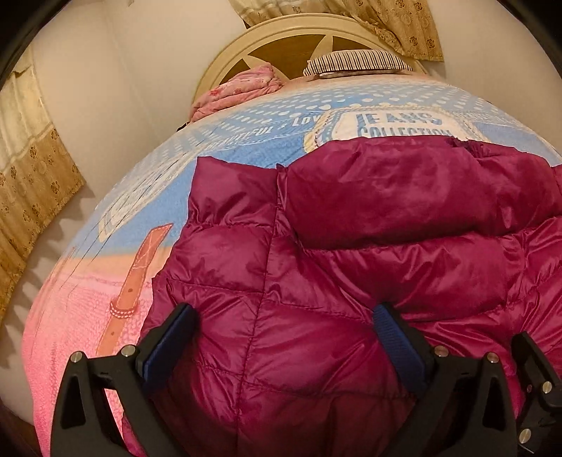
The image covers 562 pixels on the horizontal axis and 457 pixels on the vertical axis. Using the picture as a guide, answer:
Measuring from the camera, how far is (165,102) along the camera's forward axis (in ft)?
4.834

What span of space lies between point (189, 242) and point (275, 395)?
0.095 m

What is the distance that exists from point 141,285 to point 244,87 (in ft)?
3.967

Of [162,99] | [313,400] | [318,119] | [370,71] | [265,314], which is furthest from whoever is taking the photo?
[162,99]

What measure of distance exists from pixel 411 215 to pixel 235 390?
11.1 centimetres

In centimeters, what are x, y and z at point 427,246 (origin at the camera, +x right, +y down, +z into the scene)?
(7.0, 0.2, 8.7)

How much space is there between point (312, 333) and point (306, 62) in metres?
1.674

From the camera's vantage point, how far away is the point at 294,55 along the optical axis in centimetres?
109.8

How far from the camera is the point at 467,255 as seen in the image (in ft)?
0.248

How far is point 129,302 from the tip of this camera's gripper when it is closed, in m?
0.180

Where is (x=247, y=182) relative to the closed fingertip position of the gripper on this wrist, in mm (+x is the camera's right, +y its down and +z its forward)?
(-22, -72, 1)

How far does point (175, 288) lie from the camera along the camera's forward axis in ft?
0.354

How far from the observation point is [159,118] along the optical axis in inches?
63.20

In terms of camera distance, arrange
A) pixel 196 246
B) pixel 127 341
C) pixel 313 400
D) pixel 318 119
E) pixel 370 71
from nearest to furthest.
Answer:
pixel 313 400, pixel 196 246, pixel 127 341, pixel 318 119, pixel 370 71

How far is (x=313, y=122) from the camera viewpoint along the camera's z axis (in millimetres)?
373

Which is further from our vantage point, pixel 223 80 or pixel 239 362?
pixel 223 80

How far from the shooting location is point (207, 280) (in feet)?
0.353

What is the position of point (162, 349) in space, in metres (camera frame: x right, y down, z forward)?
(-0.047, 0.042, 0.067)

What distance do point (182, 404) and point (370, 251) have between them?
0.384ft

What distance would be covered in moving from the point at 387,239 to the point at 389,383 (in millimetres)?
67

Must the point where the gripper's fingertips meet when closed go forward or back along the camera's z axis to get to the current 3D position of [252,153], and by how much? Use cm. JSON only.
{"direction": "forward", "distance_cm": 20.3}

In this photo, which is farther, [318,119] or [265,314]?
[318,119]

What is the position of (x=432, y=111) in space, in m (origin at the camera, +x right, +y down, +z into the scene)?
(0.319, -0.280, 0.316)

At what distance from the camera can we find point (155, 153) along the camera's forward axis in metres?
0.797

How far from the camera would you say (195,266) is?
111 mm

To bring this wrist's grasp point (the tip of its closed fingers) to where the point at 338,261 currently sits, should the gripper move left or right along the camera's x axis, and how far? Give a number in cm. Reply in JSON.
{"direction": "right", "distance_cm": 2.9}

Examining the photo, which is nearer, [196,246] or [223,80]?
[196,246]
